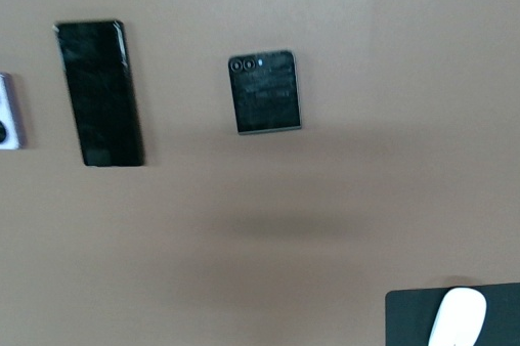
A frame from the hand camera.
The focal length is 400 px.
**Using clock directions with 12 straight ahead, is the phone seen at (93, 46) nearer 3 o'clock or 9 o'clock for someone in front of the camera facing it?
(1) 3 o'clock
(2) 9 o'clock**
(1) 3 o'clock

**If only the left half of the picture were blacked out, would the phone be mostly blacked out too?
(1) yes
(2) no**
(1) yes

**Starting from the centre of the picture, which direction leads away from the white mouse, left or right?
(1) left
(2) right**
(1) left

**I want a half-size crop that includes the white mouse. Which half do I discard, right or left?
(1) left
(2) right**
(1) left

**If this photo were turned upside down, which would then appear lower in it: the phone or the white mouse?
(1) the white mouse
(2) the phone**
(2) the phone

